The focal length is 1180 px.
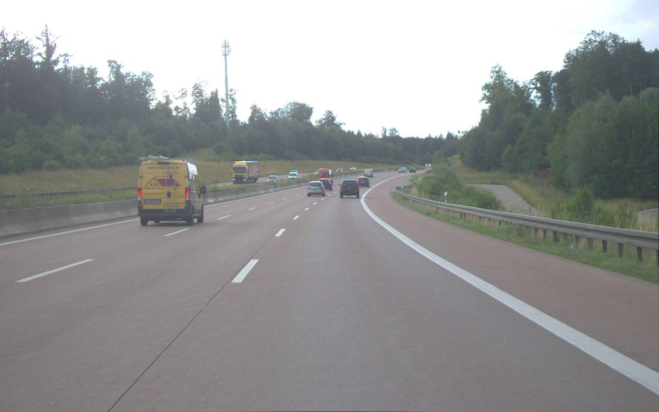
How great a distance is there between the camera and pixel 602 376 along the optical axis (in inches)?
380

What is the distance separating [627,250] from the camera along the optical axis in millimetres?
24567

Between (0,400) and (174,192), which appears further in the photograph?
(174,192)

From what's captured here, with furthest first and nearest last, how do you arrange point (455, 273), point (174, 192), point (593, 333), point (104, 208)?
1. point (104, 208)
2. point (174, 192)
3. point (455, 273)
4. point (593, 333)

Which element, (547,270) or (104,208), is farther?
(104,208)

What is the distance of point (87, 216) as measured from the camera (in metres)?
46.0

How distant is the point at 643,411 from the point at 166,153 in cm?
3615

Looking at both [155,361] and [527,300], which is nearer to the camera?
[155,361]

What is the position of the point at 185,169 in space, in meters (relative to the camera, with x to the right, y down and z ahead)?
(-5.17, -1.16, 42.99)

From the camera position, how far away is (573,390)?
896 cm

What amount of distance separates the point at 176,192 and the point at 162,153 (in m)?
1.51

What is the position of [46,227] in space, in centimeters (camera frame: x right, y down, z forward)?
(-934, 84, 3916)

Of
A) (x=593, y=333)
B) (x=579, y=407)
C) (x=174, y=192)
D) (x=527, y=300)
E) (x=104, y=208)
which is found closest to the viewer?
(x=579, y=407)

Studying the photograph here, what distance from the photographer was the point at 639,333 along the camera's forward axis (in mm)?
12427

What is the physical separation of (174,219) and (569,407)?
119ft

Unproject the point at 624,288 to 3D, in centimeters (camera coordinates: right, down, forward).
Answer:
(458, 133, 1813)

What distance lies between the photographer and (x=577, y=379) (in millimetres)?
9563

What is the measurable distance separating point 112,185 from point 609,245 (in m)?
36.4

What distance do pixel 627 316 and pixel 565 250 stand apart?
1349 centimetres

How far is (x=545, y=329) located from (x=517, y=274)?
26.7 ft

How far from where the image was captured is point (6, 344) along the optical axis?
1147cm

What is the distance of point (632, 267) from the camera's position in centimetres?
2171

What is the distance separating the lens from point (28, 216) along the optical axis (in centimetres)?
3757
